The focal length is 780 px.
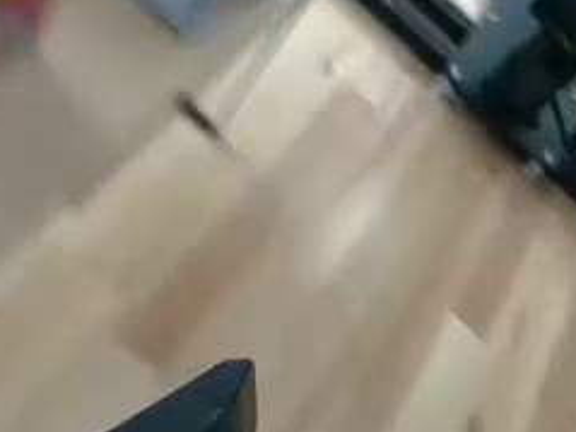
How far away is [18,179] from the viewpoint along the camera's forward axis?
27.8 centimetres

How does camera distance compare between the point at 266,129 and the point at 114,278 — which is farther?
the point at 266,129

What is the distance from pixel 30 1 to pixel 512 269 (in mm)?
432

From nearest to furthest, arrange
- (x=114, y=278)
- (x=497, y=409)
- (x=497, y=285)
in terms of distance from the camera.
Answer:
(x=114, y=278) → (x=497, y=409) → (x=497, y=285)

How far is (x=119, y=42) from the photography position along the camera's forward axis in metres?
0.329

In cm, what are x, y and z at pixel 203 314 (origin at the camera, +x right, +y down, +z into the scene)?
(-4.7, 5.7, 45.4)

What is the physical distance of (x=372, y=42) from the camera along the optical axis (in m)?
0.656

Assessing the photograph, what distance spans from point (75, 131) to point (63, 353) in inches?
6.02

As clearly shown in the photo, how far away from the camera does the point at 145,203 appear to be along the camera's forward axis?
474 mm

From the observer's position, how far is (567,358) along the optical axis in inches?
22.70

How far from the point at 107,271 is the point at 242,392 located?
0.357 m

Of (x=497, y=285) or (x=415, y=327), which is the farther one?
(x=497, y=285)

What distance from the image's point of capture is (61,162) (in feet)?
0.948

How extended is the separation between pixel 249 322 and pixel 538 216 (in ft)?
0.996

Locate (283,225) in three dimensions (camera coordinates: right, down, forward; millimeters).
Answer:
(-2, 7, 513)

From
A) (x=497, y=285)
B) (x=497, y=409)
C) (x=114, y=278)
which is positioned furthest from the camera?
(x=497, y=285)

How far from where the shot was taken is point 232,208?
1.644 feet

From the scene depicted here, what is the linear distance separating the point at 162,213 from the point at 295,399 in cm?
13.5

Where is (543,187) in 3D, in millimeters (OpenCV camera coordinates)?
(226, -25, 670)

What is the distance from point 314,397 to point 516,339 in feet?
0.609

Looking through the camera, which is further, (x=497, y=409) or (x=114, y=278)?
(x=497, y=409)

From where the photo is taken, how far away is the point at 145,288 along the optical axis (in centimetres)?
44.6

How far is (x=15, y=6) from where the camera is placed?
0.877 ft
